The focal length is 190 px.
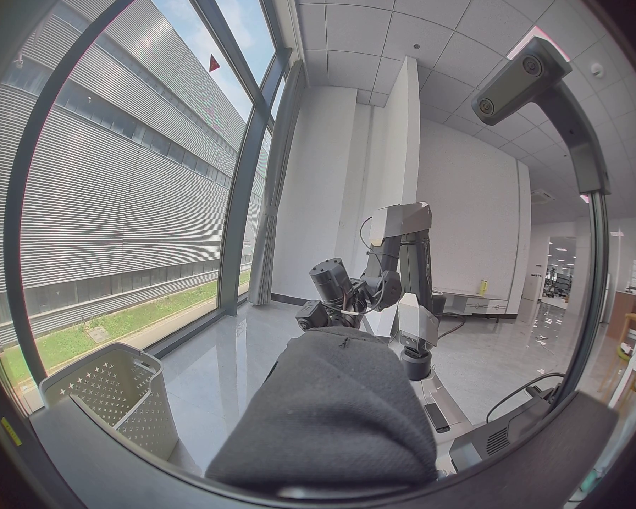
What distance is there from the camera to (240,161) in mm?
1486

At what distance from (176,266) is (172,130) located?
2.624 ft

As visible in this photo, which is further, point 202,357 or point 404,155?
point 404,155

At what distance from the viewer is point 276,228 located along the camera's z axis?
2.10 metres

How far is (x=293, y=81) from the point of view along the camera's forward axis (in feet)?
5.43

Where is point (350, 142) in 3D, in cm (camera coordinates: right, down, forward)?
(38.9, -136.5, 202.0)

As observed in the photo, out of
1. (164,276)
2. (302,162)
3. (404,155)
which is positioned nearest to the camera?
(164,276)

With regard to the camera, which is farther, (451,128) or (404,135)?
(451,128)

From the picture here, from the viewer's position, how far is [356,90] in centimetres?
198.6

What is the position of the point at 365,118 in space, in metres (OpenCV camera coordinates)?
(0.671, -1.942, 2.216)

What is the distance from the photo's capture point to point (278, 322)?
5.302 ft

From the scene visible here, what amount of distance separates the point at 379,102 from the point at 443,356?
3231mm

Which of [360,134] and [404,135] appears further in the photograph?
[360,134]

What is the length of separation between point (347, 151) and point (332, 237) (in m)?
1.06

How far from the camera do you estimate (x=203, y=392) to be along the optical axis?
0.67 meters

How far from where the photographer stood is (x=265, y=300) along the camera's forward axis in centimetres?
189.2

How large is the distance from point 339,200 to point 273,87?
1433 millimetres

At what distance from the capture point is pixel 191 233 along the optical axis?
109.3 centimetres

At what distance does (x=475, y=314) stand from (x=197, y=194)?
3.78 meters

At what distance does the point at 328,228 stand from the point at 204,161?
54.61 inches

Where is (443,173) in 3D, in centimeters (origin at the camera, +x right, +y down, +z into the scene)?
(183.3, -118.6, 223.9)

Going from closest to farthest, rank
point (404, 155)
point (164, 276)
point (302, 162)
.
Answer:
point (164, 276) < point (404, 155) < point (302, 162)

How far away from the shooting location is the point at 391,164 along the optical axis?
1.73 meters
